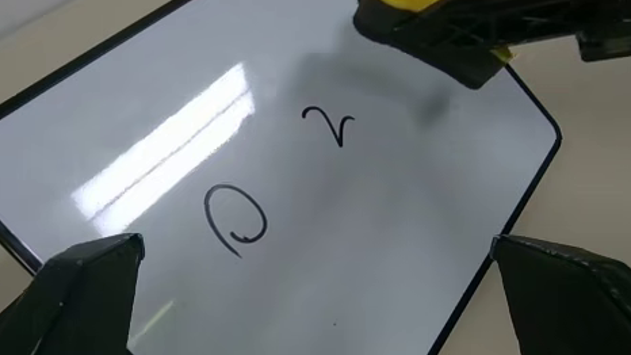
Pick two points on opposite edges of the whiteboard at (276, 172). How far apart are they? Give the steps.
Real span ≈ 19.7 cm
Edge pixels: (138, 22), (438, 348)
Apparent span = sqrt((438 - 138)^2 + (348 - 22)^2) = 443 px
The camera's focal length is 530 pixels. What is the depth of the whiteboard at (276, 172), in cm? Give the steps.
Distance = focal length * real span / apparent span = 530 * 19.7 / 443 = 23.6 cm
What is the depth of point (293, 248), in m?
0.23
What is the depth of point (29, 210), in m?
0.19
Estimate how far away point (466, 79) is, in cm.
21.9
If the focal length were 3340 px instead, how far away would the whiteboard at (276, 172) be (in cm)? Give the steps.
Distance = focal length * real span / apparent span = 3340 * 19.7 / 443 = 148.5 cm
